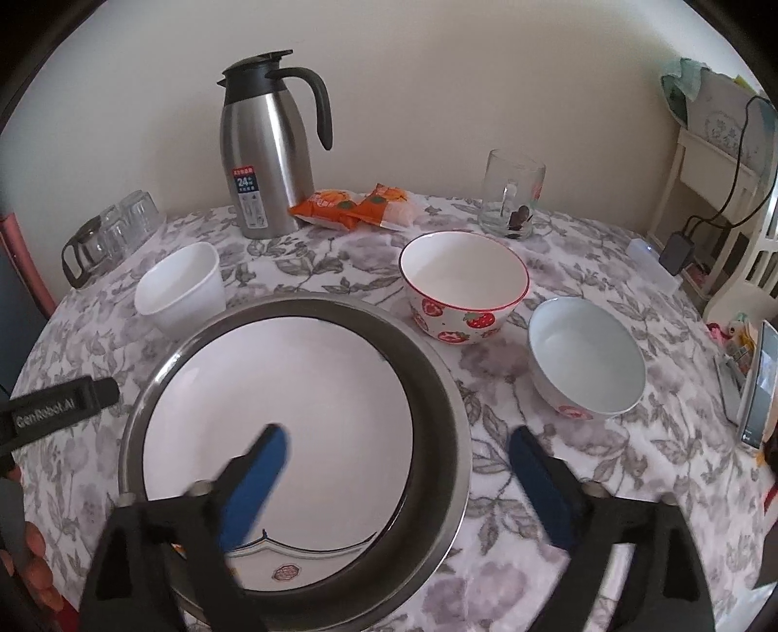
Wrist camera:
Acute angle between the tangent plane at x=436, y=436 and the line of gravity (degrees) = 78
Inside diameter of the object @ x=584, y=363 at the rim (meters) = 0.11
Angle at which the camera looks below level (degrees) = 46
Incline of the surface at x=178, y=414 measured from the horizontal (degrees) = 45
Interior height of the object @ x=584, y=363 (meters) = 0.04
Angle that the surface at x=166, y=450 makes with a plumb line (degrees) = 44
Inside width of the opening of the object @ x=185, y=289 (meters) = 0.11
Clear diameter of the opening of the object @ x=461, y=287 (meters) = 0.11
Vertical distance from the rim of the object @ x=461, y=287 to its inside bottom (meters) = 0.05
